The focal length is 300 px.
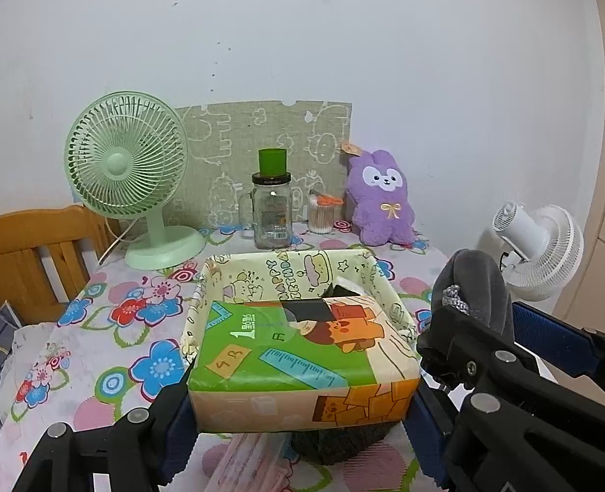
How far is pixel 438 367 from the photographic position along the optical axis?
0.116m

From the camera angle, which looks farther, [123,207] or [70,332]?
[123,207]

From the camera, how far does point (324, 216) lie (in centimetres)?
63.4

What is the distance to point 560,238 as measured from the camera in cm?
57.1

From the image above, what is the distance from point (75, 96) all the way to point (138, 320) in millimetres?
557

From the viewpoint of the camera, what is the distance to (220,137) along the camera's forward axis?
611 mm

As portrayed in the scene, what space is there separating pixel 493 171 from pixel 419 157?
0.865 feet

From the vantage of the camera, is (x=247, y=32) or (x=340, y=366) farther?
(x=247, y=32)

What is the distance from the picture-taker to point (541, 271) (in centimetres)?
59.8

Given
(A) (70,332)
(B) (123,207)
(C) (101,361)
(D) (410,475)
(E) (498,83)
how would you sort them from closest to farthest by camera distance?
(D) (410,475) < (C) (101,361) < (A) (70,332) < (B) (123,207) < (E) (498,83)

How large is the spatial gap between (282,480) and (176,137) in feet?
1.494

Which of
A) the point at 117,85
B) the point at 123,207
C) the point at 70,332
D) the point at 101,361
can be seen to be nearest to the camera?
the point at 101,361

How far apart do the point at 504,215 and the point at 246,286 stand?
684mm

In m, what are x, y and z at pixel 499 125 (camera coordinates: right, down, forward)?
(0.553, -0.356, 0.674)

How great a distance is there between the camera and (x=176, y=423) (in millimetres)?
66

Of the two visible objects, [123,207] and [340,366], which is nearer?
[340,366]

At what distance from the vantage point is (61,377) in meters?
0.264

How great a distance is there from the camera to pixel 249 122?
60.7 cm

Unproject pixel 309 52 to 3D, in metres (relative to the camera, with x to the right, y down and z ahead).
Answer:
(0.015, -0.419, 0.556)

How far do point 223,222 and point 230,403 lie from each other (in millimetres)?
646

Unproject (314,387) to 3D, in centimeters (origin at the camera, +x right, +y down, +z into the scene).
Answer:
(0.3, 3.9, 7.7)

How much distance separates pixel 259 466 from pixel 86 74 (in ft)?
2.582

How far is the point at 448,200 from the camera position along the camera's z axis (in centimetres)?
75.2
